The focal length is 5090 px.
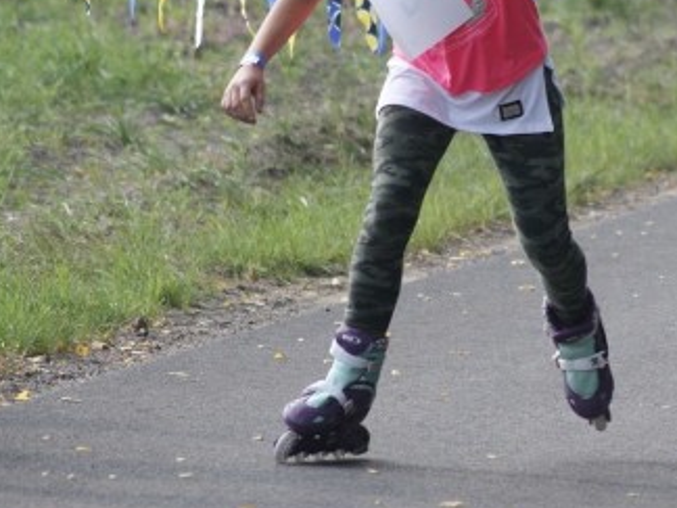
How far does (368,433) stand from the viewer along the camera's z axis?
41.8 ft

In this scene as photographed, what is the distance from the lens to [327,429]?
12.4 metres

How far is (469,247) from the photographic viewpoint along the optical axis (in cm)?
1817

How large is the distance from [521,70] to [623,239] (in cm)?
591

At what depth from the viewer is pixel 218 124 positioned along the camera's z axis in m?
21.7

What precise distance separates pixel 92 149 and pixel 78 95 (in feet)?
5.06

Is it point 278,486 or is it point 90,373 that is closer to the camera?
point 278,486

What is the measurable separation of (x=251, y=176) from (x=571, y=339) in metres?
7.44

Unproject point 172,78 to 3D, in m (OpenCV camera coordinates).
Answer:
(-0.74, -0.78, 22.74)

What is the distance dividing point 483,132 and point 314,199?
6775 mm

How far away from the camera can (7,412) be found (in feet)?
44.4

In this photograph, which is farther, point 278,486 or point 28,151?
point 28,151

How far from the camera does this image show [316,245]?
17.5 m

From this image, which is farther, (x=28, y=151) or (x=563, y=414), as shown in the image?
(x=28, y=151)

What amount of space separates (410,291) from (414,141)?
4.26 m

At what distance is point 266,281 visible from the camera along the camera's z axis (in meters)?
17.0

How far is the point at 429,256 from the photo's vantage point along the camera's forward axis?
1791 cm

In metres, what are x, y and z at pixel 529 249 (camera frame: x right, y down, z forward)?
(0.47, -0.01, 12.62)

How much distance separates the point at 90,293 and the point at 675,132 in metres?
6.39

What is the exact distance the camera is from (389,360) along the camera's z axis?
14789 millimetres

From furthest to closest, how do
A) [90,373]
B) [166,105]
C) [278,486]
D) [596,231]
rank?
[166,105]
[596,231]
[90,373]
[278,486]

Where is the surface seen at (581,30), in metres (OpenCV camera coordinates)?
(1.29, -1.19, 26.97)

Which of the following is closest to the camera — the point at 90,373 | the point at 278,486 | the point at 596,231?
the point at 278,486
